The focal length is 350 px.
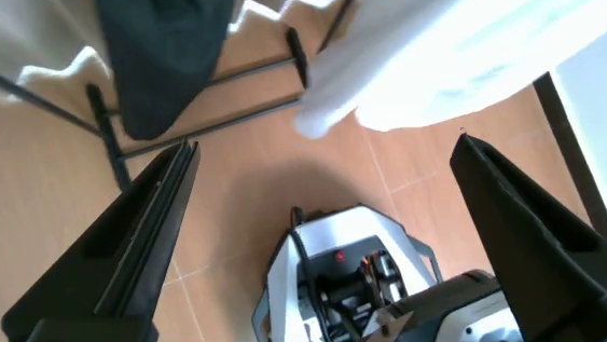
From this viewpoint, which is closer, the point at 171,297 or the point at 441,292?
the point at 441,292

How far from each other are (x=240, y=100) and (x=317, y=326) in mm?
822

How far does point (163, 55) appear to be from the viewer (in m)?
0.418

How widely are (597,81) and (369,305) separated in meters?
1.208

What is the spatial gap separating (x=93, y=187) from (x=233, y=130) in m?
0.519

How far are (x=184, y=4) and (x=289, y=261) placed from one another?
80.5cm

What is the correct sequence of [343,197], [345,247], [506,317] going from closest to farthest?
1. [506,317]
2. [345,247]
3. [343,197]

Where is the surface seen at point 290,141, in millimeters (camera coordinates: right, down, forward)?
(-51, -113, 1346)

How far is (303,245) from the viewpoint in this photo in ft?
3.450

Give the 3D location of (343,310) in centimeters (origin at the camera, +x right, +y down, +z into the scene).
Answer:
(11.8, 41.7, 107.7)

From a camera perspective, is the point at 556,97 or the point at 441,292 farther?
the point at 556,97

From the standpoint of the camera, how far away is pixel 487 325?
44.6cm

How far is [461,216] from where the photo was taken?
1.436 metres

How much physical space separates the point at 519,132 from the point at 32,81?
190.6 centimetres

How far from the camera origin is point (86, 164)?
1.212 m

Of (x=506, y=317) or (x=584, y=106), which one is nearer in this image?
(x=506, y=317)

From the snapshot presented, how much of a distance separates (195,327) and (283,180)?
0.591 meters

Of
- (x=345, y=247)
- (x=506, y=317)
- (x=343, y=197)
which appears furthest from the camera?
(x=343, y=197)

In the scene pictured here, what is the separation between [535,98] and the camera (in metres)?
1.576

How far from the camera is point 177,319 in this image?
1.210 metres

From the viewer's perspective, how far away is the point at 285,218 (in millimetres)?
1312

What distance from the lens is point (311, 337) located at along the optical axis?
3.532ft

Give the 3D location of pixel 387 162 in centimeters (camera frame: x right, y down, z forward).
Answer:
(32.9, -3.7, 140.7)
